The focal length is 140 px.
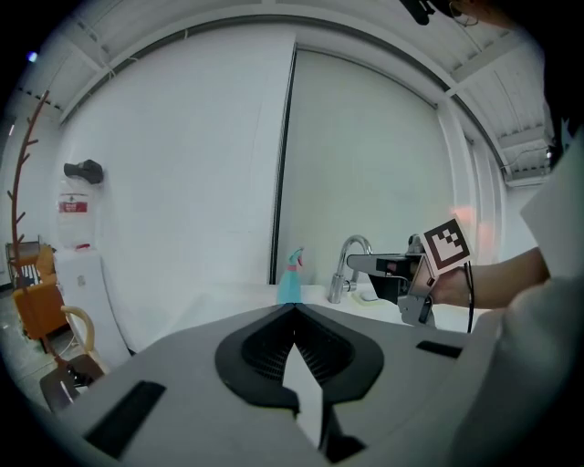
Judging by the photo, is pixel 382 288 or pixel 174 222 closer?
pixel 382 288

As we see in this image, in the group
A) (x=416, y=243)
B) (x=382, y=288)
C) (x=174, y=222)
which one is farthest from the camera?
(x=174, y=222)

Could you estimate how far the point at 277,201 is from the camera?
657mm

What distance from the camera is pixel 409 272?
0.552ft

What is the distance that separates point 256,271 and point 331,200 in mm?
493

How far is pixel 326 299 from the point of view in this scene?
49.2cm

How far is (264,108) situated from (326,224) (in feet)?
2.014

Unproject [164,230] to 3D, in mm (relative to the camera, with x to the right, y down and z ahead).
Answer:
(-532, -12, 456)

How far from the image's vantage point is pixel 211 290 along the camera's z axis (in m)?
0.456

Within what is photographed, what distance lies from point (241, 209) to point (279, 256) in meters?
0.304

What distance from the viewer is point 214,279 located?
19.12 inches

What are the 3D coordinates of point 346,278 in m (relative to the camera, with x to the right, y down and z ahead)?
(0.284, 0.240, 0.676)

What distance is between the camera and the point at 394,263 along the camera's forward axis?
0.182 m

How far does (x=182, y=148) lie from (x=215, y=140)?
16.4 centimetres

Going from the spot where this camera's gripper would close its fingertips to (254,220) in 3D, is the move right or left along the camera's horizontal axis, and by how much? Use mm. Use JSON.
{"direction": "left", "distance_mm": 145}

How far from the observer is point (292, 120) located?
64.2cm

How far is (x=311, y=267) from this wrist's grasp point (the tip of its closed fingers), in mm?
598

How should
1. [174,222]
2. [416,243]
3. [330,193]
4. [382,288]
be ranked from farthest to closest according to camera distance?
[330,193] → [174,222] → [382,288] → [416,243]

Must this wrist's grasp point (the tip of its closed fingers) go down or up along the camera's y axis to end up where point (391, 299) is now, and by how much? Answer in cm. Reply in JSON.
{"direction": "down", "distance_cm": 6.9}

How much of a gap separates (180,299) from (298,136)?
98.7 centimetres

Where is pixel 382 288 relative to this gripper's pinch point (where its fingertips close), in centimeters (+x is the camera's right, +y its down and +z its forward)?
(16.2, 5.1, 11.0)

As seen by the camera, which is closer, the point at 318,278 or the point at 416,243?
the point at 416,243

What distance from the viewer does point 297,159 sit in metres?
0.656

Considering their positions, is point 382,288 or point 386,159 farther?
point 386,159

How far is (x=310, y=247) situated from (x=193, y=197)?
56.5 centimetres

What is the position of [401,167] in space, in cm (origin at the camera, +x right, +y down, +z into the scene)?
(71.2, -42.7, 70.3)

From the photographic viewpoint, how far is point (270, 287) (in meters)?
0.503
